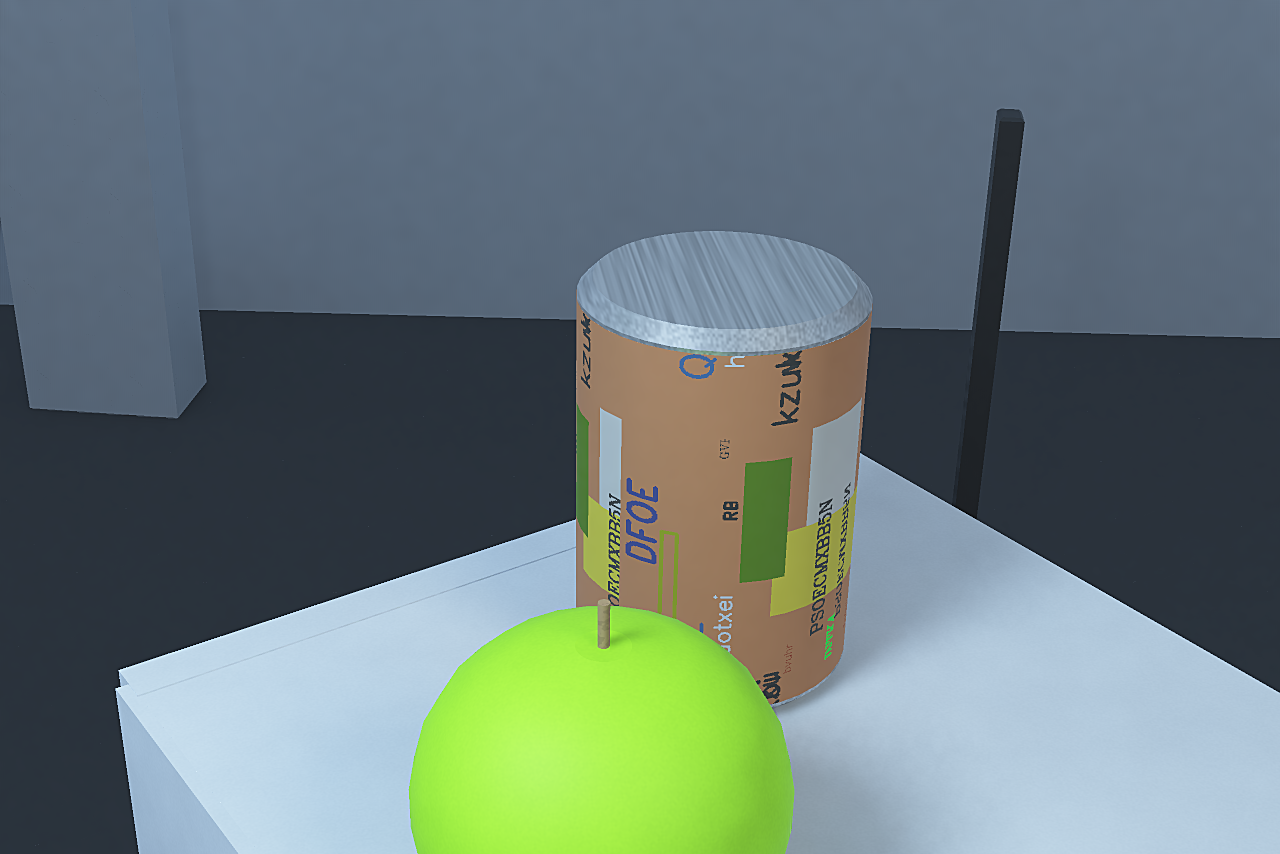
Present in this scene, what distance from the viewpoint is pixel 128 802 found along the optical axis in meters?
2.294

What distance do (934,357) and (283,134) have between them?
1.447 m

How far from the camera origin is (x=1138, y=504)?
3080mm

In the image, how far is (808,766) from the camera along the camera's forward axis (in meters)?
0.432

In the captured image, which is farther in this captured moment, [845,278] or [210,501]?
[210,501]

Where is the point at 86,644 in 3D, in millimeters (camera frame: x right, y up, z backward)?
(-843, -331, -2624)

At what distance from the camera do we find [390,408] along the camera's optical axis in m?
3.372

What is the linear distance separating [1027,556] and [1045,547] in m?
2.485

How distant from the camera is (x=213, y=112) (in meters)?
3.595

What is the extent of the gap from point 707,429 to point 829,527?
48mm

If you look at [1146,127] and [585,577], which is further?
[1146,127]

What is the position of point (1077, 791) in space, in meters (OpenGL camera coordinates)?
(0.108, -0.090, -0.425)

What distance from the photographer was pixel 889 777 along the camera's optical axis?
0.428 meters

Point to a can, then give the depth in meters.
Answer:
(723, 443), 0.409 meters

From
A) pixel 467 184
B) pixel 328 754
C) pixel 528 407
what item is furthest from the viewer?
pixel 467 184

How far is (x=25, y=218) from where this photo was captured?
3.157 m

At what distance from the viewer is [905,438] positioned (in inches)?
129.80

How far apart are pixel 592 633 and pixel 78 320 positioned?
10.111ft
